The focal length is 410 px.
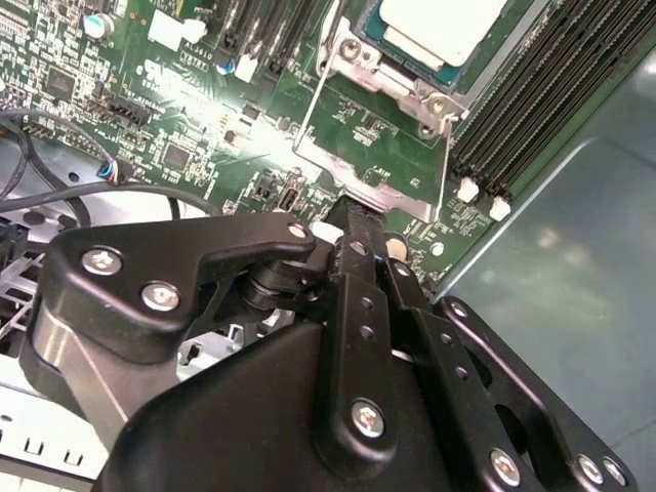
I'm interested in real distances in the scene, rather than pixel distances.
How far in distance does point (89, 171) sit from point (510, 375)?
0.223m

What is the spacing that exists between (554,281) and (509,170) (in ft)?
0.191

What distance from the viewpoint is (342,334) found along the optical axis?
0.078 m

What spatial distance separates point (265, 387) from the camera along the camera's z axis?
2.61 inches

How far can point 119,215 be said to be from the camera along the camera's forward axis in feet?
0.778

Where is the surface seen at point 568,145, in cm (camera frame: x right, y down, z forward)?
(11.8, -4.8, 19.6)

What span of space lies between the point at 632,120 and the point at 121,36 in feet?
0.725

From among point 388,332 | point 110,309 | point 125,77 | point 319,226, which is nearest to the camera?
point 110,309

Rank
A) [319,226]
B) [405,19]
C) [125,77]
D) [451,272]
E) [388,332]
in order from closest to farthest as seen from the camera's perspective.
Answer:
[388,332] < [319,226] < [405,19] < [125,77] < [451,272]

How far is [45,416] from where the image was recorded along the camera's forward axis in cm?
18.5

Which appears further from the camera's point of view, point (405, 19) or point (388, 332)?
point (405, 19)

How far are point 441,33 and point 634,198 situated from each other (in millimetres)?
99

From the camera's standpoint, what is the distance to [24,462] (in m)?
0.203

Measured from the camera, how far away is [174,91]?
0.186m

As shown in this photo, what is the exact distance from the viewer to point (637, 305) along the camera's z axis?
180 mm

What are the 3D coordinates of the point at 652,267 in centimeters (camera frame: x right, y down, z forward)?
(12.4, 0.9, 15.3)

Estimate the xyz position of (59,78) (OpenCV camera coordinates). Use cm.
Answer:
(-12.1, -7.5, 18.3)

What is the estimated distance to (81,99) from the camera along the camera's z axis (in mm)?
188

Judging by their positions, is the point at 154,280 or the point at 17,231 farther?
the point at 17,231

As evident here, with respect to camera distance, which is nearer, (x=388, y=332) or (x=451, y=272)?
(x=388, y=332)

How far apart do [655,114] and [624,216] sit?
1.80 inches

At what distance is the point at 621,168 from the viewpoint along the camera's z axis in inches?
6.48

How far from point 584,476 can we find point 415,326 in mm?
43
